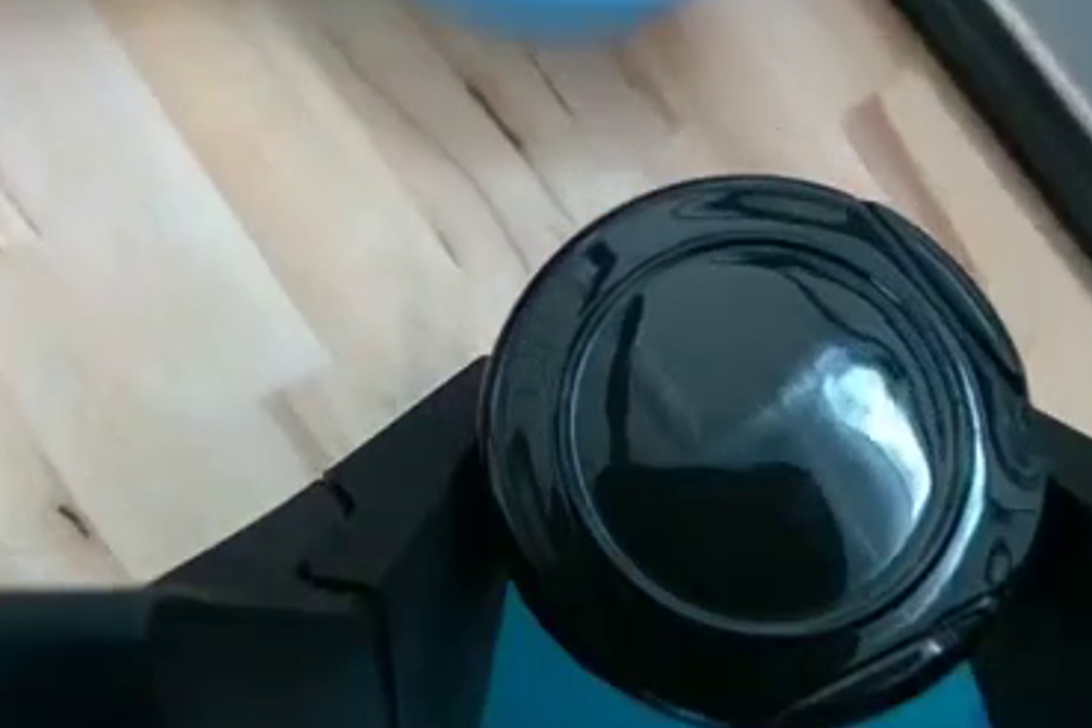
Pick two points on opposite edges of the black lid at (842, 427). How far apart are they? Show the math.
Physical size ≈ 4.2 cm
Opposite edges: (514, 537), (1019, 368)
Apparent size = sqrt((1019 - 514)^2 + (537 - 368)^2) = 533 px
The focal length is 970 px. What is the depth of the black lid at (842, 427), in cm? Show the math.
Distance from the camera = focal length * physical size / apparent size = 970 * 4.2 / 533 = 7.6 cm
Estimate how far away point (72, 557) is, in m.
0.239
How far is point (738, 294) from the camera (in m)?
0.079
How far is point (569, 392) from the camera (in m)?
0.078
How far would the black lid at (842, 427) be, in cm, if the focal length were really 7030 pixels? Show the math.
Distance from the camera = focal length * physical size / apparent size = 7030 * 4.2 / 533 = 55.4 cm
